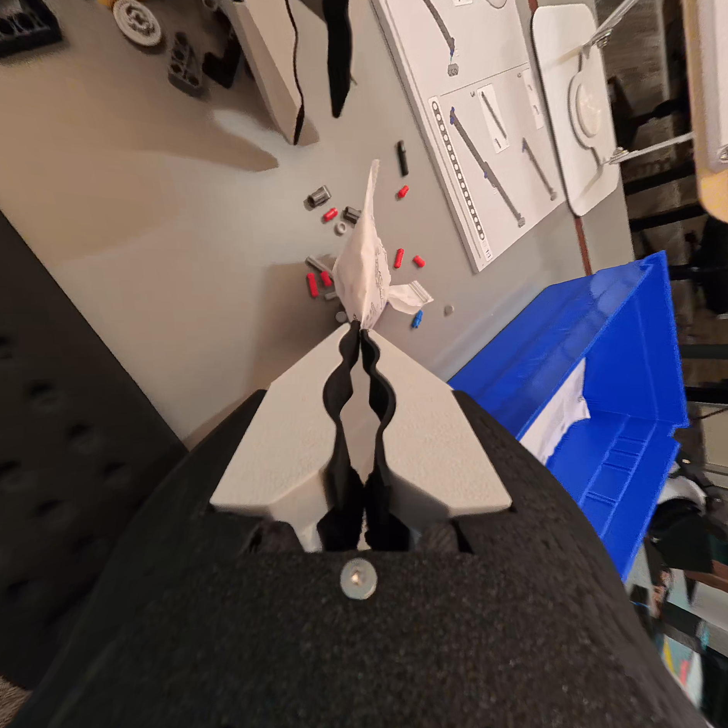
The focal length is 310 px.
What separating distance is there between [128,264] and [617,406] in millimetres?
513

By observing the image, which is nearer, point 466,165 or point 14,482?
point 14,482

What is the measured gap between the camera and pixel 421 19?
0.811 ft

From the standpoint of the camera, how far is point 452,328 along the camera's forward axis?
0.29 meters

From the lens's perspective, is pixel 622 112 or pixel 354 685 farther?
pixel 622 112

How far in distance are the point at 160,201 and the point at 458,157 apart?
9.63 inches

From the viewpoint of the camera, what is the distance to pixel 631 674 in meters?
0.04

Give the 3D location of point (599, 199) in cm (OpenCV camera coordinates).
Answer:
(33.1, -23.0, 43.5)

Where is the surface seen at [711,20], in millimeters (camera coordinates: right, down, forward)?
(276, -272, 246)

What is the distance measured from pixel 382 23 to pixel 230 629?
13.70 inches

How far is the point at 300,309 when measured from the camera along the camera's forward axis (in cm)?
20.7

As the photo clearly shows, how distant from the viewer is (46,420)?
12.8 centimetres

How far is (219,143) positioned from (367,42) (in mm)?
147

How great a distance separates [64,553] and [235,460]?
0.418ft

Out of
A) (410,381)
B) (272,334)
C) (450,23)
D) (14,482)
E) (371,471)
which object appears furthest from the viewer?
(450,23)

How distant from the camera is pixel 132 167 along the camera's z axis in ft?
0.51

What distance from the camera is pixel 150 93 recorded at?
0.16 m

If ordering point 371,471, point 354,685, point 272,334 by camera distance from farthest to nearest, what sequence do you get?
point 371,471 → point 272,334 → point 354,685

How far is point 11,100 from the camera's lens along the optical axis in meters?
0.13

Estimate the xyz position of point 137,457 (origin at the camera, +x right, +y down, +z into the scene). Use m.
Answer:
(-0.106, 0.044, 0.146)

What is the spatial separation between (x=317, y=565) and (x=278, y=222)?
19.6 centimetres

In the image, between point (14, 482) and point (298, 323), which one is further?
point (298, 323)

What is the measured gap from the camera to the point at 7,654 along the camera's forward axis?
0.409 ft
